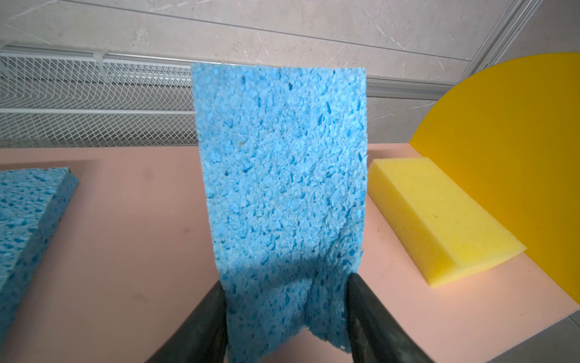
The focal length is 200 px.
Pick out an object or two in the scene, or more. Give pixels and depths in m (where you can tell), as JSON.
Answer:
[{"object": "light blue sponge", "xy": [282, 163], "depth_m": 0.072}, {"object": "mesh basket", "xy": [94, 103]}]

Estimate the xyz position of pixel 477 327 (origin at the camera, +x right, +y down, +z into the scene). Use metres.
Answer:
(0.121, 0.093, 0.130)

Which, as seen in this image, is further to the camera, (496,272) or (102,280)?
(496,272)

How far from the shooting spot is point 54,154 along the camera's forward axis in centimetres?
16.2

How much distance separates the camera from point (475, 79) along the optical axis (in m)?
0.21

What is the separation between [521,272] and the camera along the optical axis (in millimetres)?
166

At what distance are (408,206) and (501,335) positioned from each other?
89 mm

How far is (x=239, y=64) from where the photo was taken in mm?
333

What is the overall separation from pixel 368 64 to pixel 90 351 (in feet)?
1.58

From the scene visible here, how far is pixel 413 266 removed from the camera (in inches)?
6.00

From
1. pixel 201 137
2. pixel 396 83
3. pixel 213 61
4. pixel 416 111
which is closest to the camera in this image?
pixel 201 137

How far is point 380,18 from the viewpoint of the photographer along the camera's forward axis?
35.3 cm

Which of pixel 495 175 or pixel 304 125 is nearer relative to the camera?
pixel 304 125

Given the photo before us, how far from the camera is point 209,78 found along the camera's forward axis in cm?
6.1

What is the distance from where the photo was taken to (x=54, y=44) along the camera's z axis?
9.98 inches

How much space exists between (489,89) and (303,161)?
0.24 metres

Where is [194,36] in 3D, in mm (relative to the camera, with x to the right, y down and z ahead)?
(-137, -183, 293)

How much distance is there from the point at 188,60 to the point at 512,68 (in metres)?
0.38
